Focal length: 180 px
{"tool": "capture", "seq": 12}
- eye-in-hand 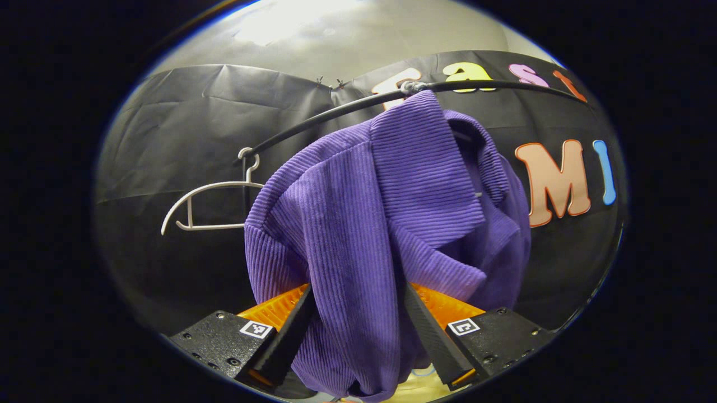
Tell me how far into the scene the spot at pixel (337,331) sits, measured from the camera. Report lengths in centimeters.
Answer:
Approx. 9.5 centimetres.
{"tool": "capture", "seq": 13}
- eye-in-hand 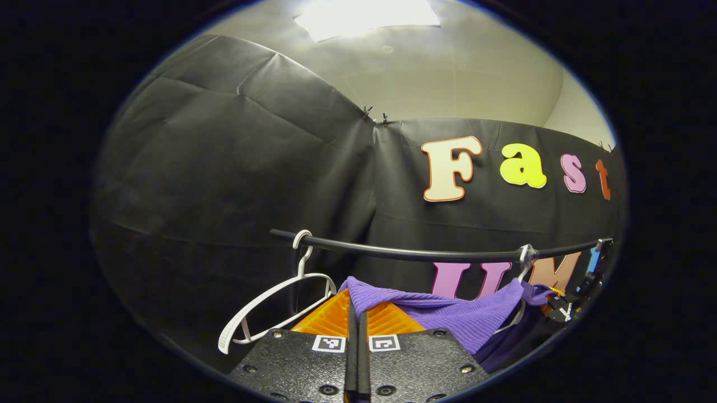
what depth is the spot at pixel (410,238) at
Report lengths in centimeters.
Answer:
Approx. 64.3 centimetres.
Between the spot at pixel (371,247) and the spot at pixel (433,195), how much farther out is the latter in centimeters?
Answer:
Approx. 42.1 centimetres.
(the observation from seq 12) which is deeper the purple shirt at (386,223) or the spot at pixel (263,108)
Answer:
The spot at pixel (263,108).
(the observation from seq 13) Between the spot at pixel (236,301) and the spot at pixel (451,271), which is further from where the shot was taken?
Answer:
The spot at pixel (451,271).
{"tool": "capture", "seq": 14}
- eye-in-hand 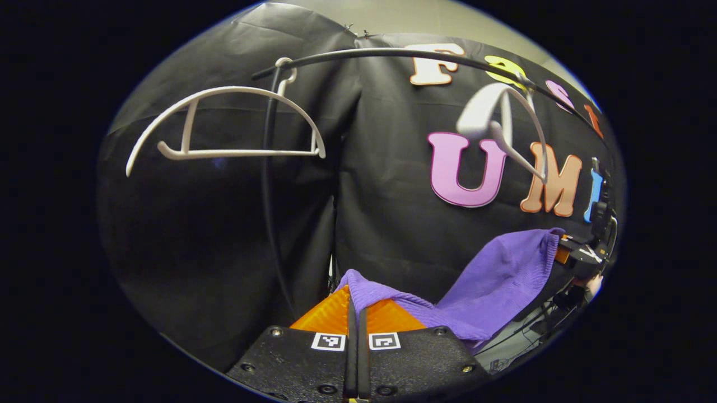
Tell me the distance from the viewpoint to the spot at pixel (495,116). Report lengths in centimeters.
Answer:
Approx. 40.7 centimetres.
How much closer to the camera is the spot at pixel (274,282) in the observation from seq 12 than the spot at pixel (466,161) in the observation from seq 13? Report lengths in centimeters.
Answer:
49.6 centimetres.
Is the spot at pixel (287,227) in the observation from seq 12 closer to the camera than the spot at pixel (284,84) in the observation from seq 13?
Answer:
Yep.
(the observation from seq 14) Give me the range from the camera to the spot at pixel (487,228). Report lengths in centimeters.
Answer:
Approx. 52.8 centimetres.
